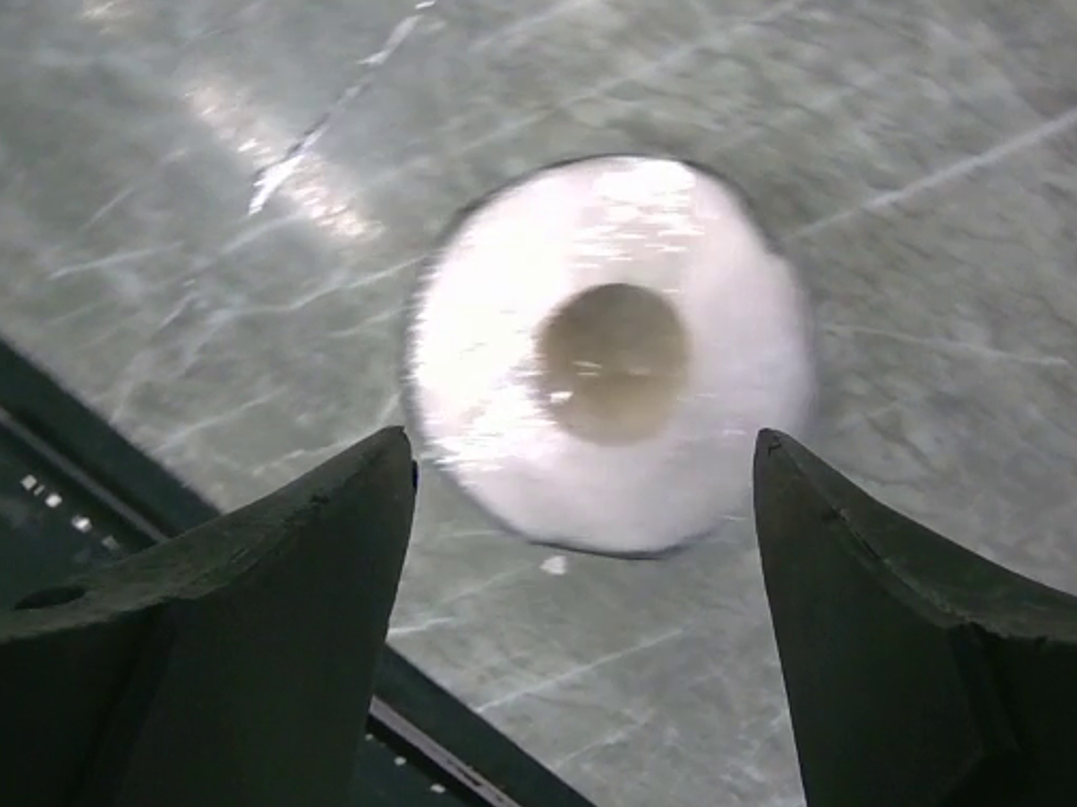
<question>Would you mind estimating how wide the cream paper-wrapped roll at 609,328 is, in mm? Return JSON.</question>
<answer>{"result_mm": 93}</answer>
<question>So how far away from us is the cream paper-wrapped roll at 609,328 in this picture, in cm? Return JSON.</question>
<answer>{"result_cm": 19.3}</answer>
